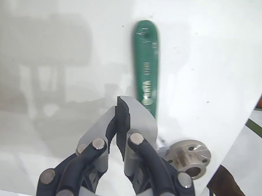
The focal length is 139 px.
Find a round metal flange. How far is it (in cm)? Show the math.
Position in the image: (189, 157)
Edges: (171, 145), (206, 166)
Apparent size = √((206 − 171)² + (166 − 145)²) = 41 px
True size ≈ 4.7 cm
Depth = focal length × true size / apparent size = 139 × 4.7 / 41 = 15.9 cm
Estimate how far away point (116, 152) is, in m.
0.18
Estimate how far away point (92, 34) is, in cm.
11.5
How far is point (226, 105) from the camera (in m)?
0.14
